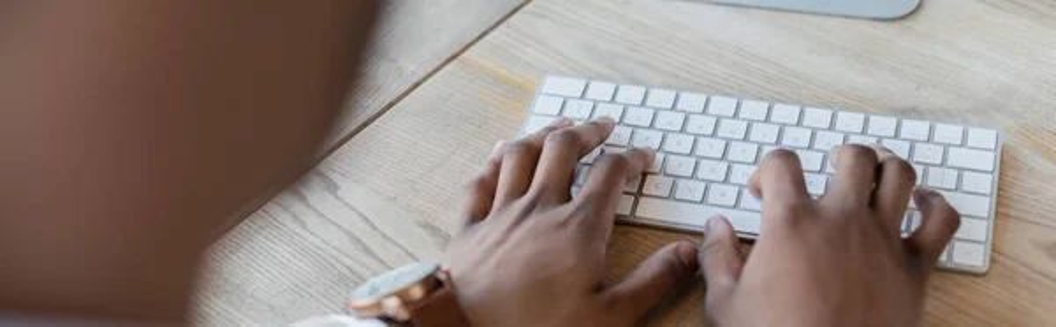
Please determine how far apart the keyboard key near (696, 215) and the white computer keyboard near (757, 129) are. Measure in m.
Looks like 0.08m.

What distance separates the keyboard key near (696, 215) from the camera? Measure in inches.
The camera is 41in from the keyboard key near (696, 215).

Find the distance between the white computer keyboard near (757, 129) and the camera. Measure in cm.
Depth: 109cm.

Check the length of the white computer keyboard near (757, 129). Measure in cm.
I make the white computer keyboard near (757, 129) about 28cm.

